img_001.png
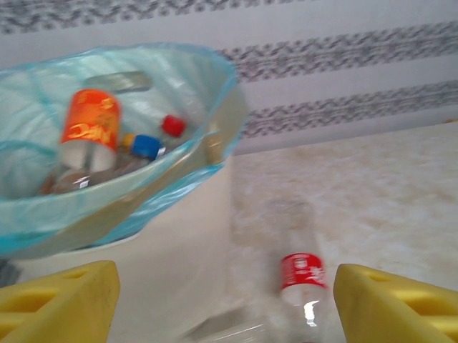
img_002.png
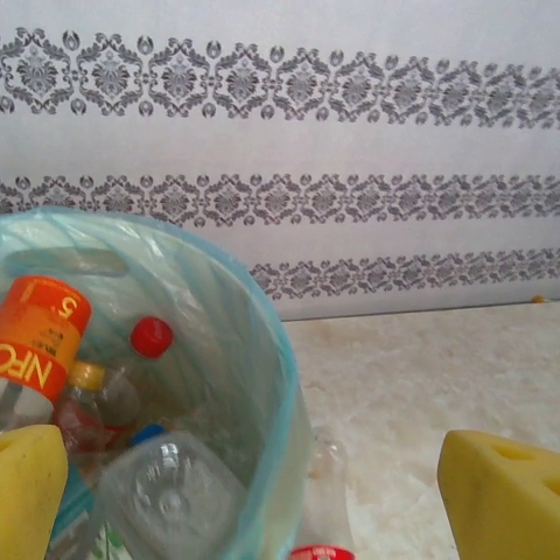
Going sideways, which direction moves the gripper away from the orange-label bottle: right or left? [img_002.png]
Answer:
right
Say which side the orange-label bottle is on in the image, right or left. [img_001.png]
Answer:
left
